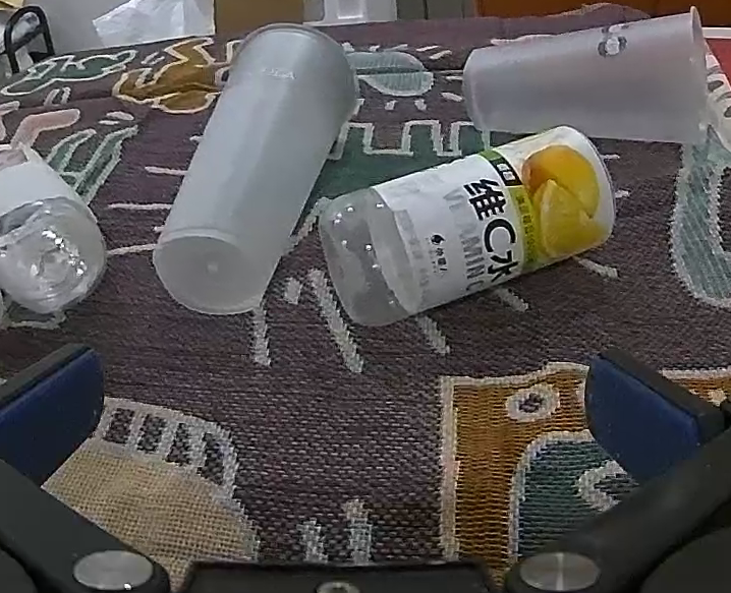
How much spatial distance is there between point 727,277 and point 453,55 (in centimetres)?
31.7

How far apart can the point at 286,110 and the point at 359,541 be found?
24.4 cm

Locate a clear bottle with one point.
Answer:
(38,238)

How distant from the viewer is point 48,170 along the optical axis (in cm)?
39.2

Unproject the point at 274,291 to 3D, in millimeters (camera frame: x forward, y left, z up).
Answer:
(383, 46, 2)

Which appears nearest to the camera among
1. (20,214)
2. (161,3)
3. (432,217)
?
(432,217)

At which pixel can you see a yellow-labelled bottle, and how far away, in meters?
(470, 238), 0.323 meters

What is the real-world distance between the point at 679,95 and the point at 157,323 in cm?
31.5

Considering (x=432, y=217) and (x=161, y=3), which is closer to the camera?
(x=432, y=217)

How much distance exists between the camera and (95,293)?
1.294 ft

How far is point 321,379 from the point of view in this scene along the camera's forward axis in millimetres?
330

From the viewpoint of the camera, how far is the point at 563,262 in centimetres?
36.9

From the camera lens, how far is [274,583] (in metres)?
0.061

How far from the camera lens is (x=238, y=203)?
14.09 inches

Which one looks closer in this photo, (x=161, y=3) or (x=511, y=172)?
(x=511, y=172)

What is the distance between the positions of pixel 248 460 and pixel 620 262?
0.207 meters

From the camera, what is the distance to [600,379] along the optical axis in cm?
12.3

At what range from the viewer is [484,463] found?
28.1cm

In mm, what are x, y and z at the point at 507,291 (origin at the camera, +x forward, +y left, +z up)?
(360, -68, 2)
